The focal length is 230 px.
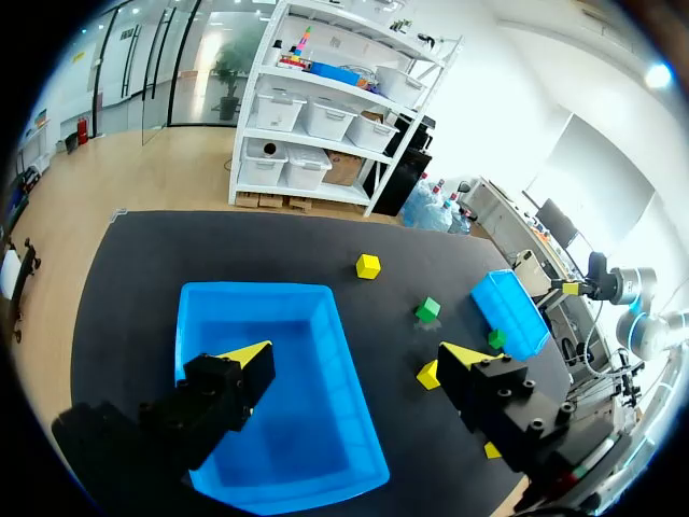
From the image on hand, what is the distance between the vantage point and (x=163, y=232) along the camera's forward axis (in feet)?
0.90

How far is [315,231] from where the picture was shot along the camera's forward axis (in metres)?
0.43

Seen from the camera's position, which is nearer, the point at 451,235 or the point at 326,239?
the point at 326,239

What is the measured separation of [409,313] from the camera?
381 mm

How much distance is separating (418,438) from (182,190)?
1882 mm

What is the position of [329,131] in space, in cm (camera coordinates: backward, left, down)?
(-126.0, 15.8, -83.1)

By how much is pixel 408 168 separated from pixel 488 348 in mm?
1603

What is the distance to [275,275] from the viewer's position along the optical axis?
1.066 feet

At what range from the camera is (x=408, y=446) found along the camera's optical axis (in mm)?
220

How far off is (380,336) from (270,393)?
17.8 centimetres

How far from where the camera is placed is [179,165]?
140.6 cm

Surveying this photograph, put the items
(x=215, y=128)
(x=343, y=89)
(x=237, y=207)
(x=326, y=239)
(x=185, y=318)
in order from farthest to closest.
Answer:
(x=215, y=128)
(x=237, y=207)
(x=343, y=89)
(x=326, y=239)
(x=185, y=318)

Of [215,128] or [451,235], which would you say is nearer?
[451,235]

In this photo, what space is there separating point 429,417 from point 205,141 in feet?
9.14

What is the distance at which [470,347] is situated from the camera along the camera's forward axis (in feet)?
1.26

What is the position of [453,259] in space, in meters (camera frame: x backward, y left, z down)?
(-0.581, -0.271, -0.011)

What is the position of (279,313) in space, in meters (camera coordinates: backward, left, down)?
(-0.267, 0.094, 0.063)

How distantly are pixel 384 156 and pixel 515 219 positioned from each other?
2274 mm

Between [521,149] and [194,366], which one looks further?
[521,149]

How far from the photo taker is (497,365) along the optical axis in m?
0.07

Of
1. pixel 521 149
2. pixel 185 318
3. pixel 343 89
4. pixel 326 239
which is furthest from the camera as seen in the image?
pixel 521 149

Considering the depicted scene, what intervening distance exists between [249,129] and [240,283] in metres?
1.26

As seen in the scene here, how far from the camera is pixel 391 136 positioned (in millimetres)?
1394
